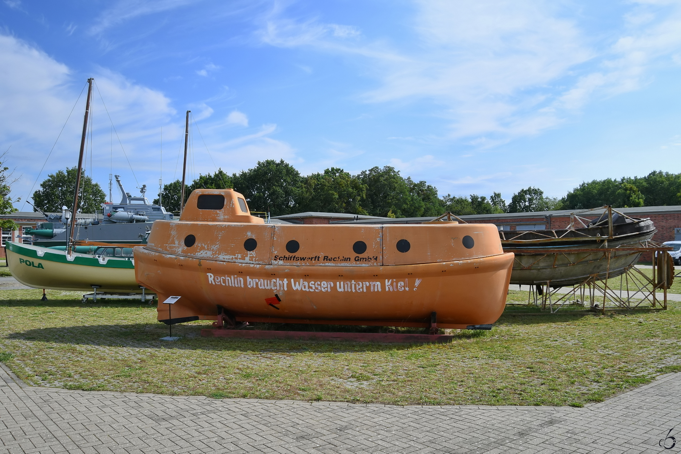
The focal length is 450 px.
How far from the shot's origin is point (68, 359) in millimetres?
7145

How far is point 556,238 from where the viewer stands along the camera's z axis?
1291 cm

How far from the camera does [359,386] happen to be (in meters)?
5.88

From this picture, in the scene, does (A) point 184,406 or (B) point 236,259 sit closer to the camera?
(A) point 184,406

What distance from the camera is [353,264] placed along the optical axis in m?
8.66

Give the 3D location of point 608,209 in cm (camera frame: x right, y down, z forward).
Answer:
(752, -50, 1265)

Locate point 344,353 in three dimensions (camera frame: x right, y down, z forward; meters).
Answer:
(0.07, 2.22, 7.90)

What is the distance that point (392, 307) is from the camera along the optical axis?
8781 millimetres

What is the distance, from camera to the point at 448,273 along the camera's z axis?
8453 mm

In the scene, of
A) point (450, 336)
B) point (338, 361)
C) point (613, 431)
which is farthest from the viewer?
point (450, 336)

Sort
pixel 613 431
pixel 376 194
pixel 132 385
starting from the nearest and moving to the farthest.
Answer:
pixel 613 431 < pixel 132 385 < pixel 376 194

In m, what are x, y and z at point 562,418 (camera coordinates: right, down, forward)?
(2.33, 2.02, 4.75)

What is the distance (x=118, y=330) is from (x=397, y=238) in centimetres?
649

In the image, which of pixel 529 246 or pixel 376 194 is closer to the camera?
pixel 529 246

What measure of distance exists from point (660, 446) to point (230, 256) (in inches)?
287

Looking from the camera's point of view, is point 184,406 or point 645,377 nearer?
point 184,406

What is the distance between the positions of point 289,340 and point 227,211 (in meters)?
3.26

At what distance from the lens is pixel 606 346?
830 cm

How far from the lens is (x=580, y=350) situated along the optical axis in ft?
26.3

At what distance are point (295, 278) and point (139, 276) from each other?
3.68 metres

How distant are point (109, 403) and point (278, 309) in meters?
4.29

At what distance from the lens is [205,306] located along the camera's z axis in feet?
32.0

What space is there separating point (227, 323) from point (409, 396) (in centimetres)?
544
